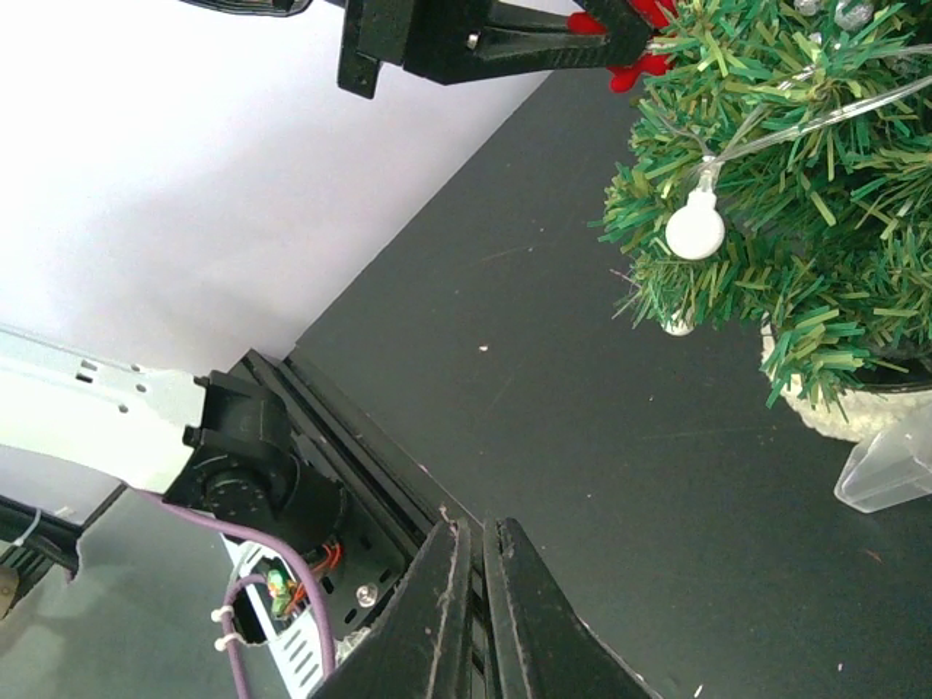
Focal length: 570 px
<question>From fingertips to the silver screw @ (367,593), what's the distance, in mm?</question>
<answer>335 millimeters.</answer>
<question>To have my jaws aim straight at the red ornament @ (642,66), which way in my camera view: up or down?</question>
<answer>Up.</answer>
<question>Which way is the red ornament @ (642,66) from the fingertips, left or right, and how far, in mm?</question>
<answer>Right: 64 millimeters.</answer>
